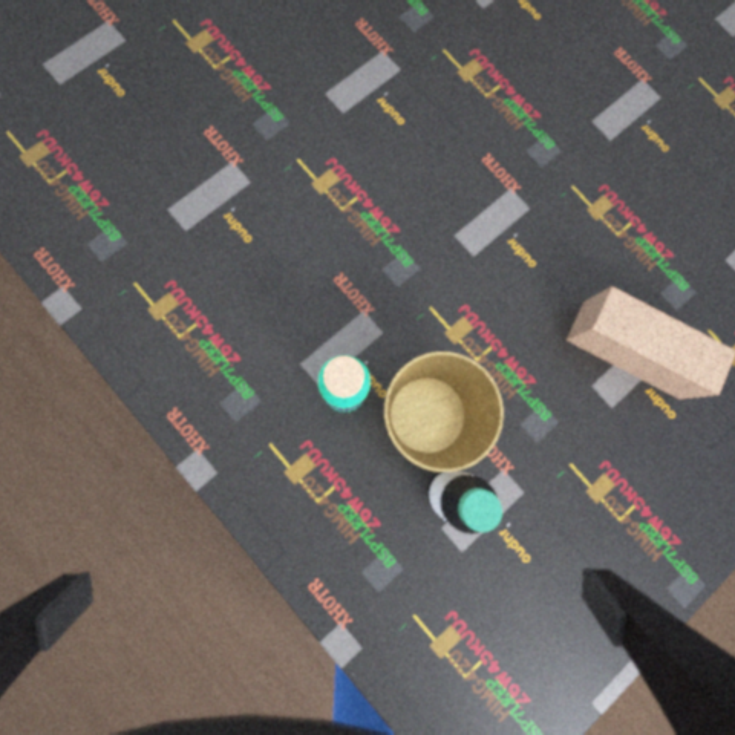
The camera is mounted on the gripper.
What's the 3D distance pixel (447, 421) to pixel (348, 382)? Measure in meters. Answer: 0.149 metres.
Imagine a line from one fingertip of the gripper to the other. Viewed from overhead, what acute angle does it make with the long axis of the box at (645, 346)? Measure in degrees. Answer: 28 degrees.
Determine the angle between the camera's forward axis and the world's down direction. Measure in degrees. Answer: 9 degrees.
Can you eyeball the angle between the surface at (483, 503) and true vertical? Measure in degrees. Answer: 90 degrees.
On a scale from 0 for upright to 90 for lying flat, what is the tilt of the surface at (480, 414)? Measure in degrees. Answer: 8 degrees.
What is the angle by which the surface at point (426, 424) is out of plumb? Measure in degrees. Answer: 90 degrees.
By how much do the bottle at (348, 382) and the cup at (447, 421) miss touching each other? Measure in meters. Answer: 0.016 metres.
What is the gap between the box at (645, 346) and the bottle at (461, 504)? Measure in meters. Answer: 0.175 metres.
